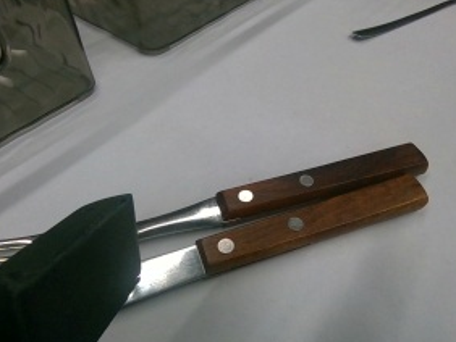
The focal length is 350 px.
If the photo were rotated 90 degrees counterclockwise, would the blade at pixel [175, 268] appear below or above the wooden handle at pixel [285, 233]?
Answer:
below
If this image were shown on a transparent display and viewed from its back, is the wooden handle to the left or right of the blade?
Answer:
left
